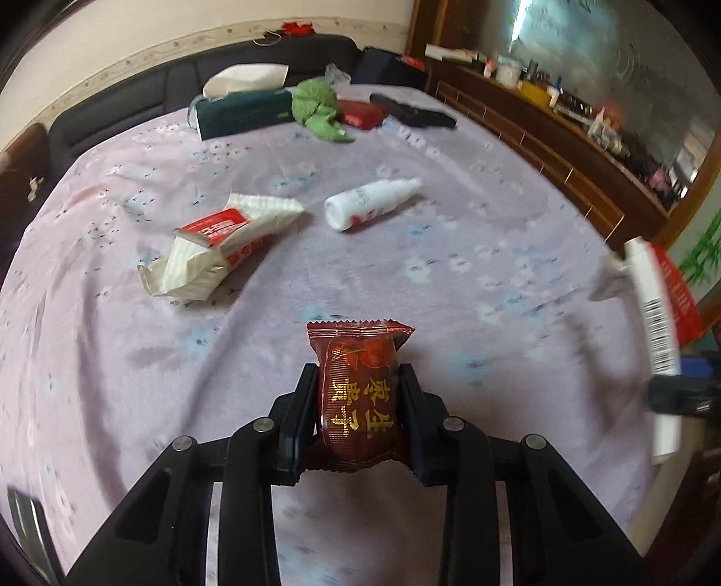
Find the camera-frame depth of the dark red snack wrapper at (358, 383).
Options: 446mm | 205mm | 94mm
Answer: 94mm
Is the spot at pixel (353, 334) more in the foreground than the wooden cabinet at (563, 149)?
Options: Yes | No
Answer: Yes
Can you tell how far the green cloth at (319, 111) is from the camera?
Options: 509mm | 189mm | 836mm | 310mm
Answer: 310mm
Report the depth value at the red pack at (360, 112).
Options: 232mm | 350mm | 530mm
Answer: 350mm
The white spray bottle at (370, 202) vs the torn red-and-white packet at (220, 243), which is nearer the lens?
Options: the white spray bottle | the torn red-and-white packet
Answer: the torn red-and-white packet
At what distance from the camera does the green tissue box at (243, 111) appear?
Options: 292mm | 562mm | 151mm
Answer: 292mm
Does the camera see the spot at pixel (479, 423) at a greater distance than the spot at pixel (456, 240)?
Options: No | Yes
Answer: No
